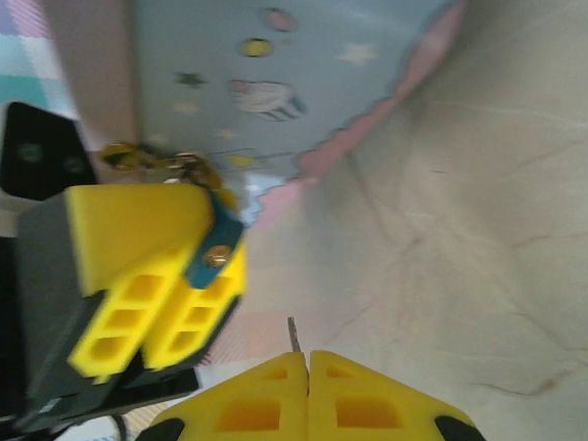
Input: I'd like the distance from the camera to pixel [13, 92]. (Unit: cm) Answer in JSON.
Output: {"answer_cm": 68.6}
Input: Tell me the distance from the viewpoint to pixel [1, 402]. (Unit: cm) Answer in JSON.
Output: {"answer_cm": 12.6}
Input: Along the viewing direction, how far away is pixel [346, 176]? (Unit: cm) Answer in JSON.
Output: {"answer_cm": 17.7}
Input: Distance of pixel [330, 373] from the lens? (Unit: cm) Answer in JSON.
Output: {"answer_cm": 8.0}
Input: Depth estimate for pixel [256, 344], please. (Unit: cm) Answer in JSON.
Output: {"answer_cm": 35.4}
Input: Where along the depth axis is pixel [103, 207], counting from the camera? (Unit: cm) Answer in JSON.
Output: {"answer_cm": 11.4}
